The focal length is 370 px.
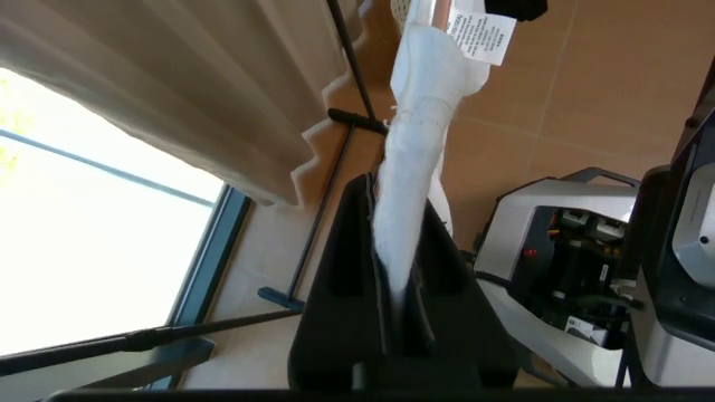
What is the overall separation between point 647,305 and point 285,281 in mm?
1187

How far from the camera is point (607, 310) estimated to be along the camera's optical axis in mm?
988

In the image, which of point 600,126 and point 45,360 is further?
point 600,126

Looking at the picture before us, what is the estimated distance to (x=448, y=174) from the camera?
4.468 feet

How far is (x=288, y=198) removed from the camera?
1360 millimetres

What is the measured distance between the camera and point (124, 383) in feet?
3.133

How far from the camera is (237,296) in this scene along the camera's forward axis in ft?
4.685

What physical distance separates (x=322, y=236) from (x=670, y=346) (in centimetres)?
113.5

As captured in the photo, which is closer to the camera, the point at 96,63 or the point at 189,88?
the point at 96,63

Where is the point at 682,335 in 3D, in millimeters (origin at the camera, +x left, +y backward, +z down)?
(-319, -353, 131)

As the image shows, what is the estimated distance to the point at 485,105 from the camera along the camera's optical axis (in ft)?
4.603

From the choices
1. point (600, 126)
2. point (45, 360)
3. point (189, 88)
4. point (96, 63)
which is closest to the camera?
point (45, 360)

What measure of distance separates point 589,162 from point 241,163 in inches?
45.57

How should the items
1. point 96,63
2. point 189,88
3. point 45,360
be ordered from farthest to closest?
point 189,88
point 96,63
point 45,360

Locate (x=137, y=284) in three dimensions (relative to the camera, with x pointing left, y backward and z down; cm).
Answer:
(73.6, -123.8, 28.4)

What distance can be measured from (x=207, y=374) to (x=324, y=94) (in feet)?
3.918

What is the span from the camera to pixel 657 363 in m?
0.350

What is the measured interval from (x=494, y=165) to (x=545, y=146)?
19.1 cm

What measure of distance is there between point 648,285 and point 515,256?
25.54 inches

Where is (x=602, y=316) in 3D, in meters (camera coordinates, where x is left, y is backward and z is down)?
(-0.684, -0.994, 0.318)

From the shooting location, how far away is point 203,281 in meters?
1.425

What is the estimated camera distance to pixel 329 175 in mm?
1471

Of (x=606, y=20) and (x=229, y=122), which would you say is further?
(x=606, y=20)
